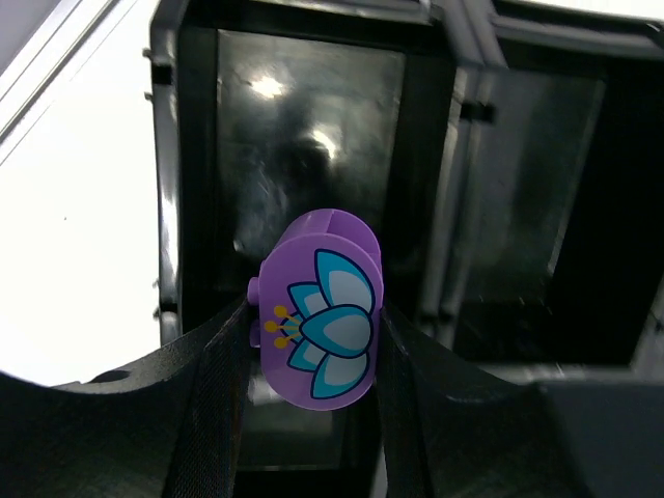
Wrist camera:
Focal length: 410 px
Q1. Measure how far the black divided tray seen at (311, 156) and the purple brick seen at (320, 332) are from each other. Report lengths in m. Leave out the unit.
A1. 0.128

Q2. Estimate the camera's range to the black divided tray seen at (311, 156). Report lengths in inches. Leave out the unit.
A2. 9.0

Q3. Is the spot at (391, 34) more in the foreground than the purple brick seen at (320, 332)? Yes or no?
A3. no

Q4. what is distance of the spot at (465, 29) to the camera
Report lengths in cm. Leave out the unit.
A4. 16.1

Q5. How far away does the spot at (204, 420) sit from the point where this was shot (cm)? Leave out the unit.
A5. 8.6

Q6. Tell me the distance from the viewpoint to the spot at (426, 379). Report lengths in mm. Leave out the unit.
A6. 73

